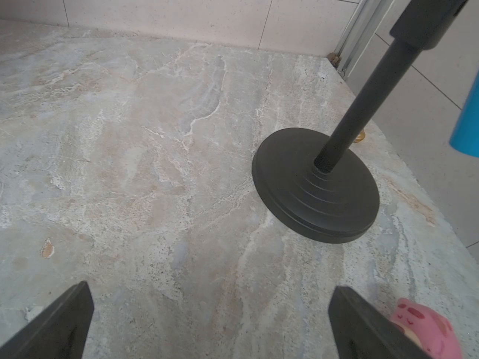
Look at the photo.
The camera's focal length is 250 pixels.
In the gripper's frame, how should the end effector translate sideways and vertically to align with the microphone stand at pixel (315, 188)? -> 0.091 m right; 0.035 m down
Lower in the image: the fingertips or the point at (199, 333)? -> the point at (199, 333)
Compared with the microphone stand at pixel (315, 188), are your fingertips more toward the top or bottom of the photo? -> bottom
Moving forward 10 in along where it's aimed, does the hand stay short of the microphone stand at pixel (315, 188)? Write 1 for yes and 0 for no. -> 0
